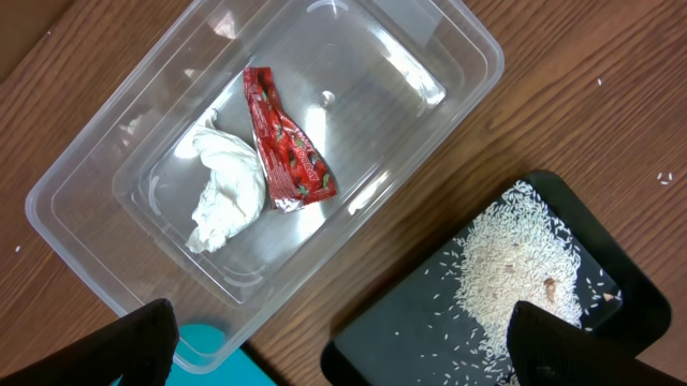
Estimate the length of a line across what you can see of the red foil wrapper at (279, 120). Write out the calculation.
Real span ≈ 13.0 cm
Edges: (261, 67), (307, 204)
Span in pixels = √((307 − 261)² + (204 − 67)²) = 145 px
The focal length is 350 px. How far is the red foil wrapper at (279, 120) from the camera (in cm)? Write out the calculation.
Distance from the camera = focal length × real span / span in pixels = 350 × 13.0 / 145 = 31.4 cm
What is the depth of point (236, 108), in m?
0.34
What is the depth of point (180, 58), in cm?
26.0
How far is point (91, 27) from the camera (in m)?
0.34
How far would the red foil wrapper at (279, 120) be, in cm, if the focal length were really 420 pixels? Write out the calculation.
Distance from the camera = focal length × real span / span in pixels = 420 × 13.0 / 145 = 37.7 cm
